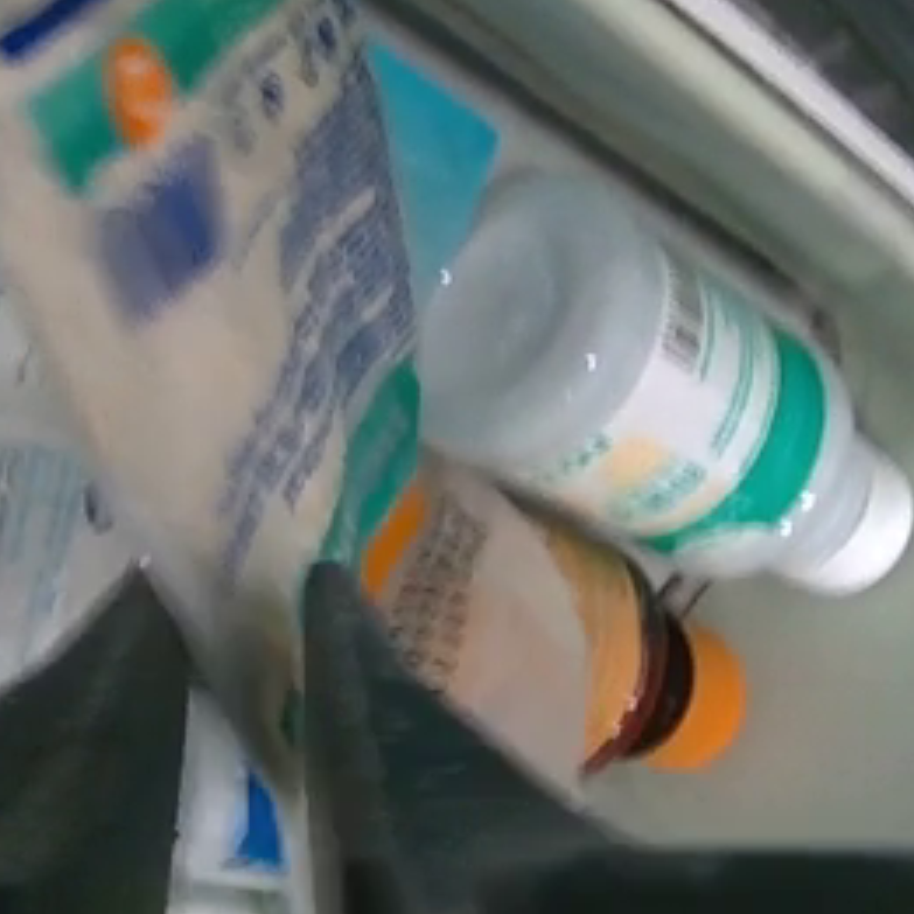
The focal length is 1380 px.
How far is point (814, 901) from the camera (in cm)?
3.5
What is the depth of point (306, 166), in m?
0.156
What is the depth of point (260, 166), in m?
0.145
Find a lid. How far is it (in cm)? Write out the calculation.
Location: (877, 541)
Edges: (824, 594), (903, 470)
Apparent span = √((903 − 824)² + (594 − 470)²) = 147 px
Real span ≈ 2.6 cm
Distance = focal length × real span / apparent span = 1380 × 2.6 / 147 = 24.4 cm
